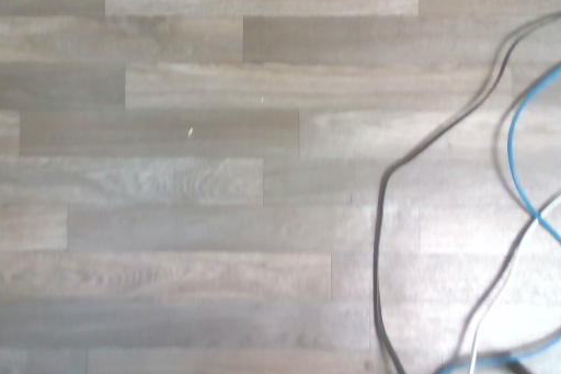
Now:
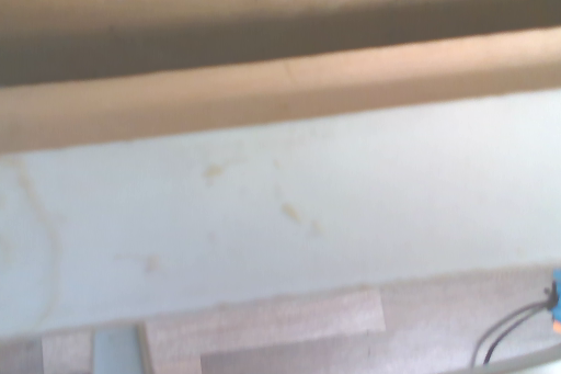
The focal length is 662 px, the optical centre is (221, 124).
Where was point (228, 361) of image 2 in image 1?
[268, 25]
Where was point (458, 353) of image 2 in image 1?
[483, 45]
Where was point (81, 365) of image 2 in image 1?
[137, 11]
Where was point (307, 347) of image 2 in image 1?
[341, 22]
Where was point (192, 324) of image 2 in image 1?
out of view
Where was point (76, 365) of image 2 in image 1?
[132, 10]
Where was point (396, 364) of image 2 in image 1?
[422, 47]
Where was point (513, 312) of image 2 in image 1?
[545, 15]
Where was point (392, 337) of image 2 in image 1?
[423, 23]
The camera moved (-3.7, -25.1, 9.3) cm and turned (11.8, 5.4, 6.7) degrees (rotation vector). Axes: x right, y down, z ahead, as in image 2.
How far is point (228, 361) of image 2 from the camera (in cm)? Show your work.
Match in image 1: (268, 25)
Lens distortion: small
Without the rotation = (268, 25) rotated by (-11.8, -5.4, -6.7) degrees = (202, 161)
Parallax in y = 161 - 361 = -200 px
Pixels from centre = 161 - 124 = 37 px
Depth = (focal length × move down - pixels from centre × move ahead) / parallax = (662 × (-25.1) - 37 × 9.3) / (-200) = (-16616.2 - 344.1) / (-200) = -16960.3 / (-200) = 84.8 cm
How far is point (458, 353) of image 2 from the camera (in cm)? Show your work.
Match in image 1: (483, 45)
Lens distortion: small
Without the rotation = (483, 45) rotated by (-11.8, -5.4, -6.7) degrees = (409, 157)
Parallax in y = 157 - 353 = -196 px
Pixels from centre = 157 - 124 = 33 px
Depth = (focal length × move down - pixels from centre × move ahead) / parallax = (662 × (-25.1) - 33 × 9.3) / (-196) = (-16616.2 - 306.9) / (-196) = -16923.1 / (-196) = 86.3 cm
